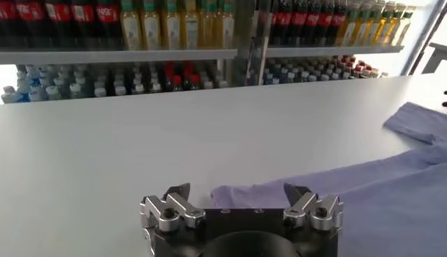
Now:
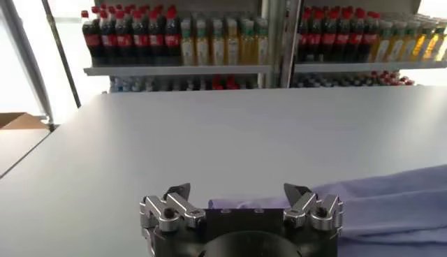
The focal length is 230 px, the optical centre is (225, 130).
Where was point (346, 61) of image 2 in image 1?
[315, 45]
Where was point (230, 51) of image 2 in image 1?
[188, 31]
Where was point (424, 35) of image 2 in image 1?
[384, 19]
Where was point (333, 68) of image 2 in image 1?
[303, 53]
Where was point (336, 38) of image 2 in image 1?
[307, 19]
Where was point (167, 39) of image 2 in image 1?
[101, 12]
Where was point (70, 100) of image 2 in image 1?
out of view
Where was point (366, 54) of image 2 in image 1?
[334, 38]
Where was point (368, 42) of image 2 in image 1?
[337, 25]
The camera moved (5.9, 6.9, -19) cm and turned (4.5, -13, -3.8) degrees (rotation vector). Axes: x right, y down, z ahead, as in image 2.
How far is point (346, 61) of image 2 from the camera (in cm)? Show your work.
Same point in image 1: (315, 45)
Lens distortion: small
Corrected for the turn = (315, 45) rotated by (-4.5, 13, 3.8) degrees = (384, 64)
Shift in x = 384 - 346 = 38 px
Pixels from centre = 384 - 225 = 159 px
Depth = (focal length * move right - pixels from centre * move ahead) / shift = (230 * 5.9 - 159 * (-19)) / 38 = (1357 - (-3021)) / 38 = 4378 / 38 = 115.2 cm
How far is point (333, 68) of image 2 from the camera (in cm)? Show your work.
Same point in image 1: (303, 53)
Lens distortion: small
Corrected for the turn = (303, 53) rotated by (-4.5, 13, 3.8) degrees = (369, 73)
Shift in x = 369 - 333 = 36 px
Pixels from centre = 369 - 225 = 144 px
Depth = (focal length * move right - pixels from centre * move ahead) / shift = (230 * 5.9 - 144 * (-19)) / 36 = (1357 - (-2736)) / 36 = 4093 / 36 = 113.7 cm
